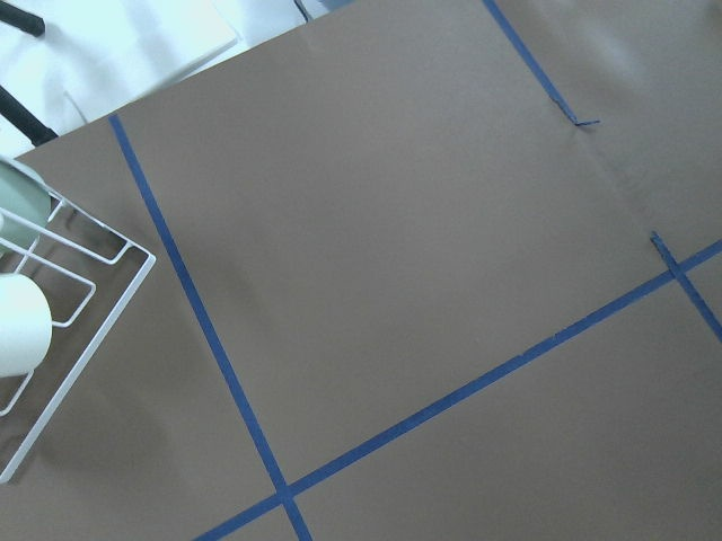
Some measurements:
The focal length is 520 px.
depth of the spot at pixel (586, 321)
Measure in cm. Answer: 46.5 centimetres
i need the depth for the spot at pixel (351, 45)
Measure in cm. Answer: 53.8 centimetres
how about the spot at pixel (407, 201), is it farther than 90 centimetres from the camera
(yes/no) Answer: No
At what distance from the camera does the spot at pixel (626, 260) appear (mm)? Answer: 479 millimetres
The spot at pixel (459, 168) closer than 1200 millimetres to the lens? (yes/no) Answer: Yes
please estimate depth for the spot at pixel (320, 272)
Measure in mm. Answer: 478 millimetres
